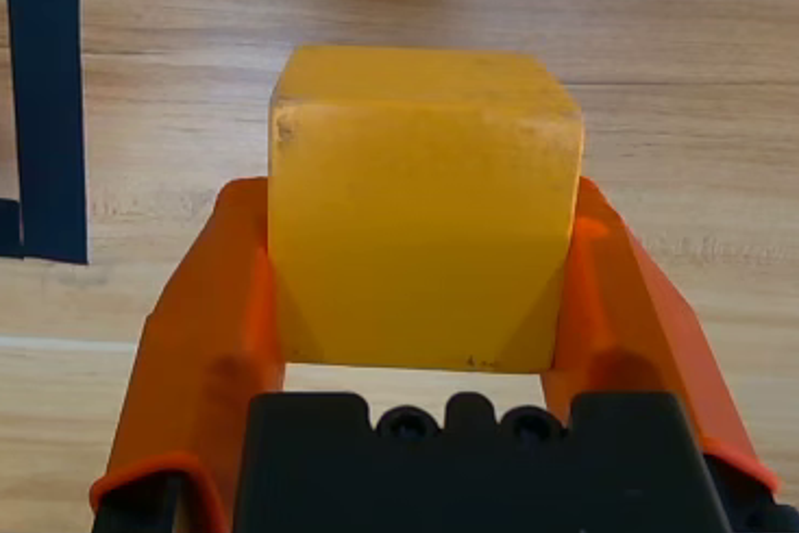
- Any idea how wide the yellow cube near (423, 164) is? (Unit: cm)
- Maybe 4.2 centimetres.
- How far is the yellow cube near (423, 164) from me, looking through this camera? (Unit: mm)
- Maybe 117 millimetres.
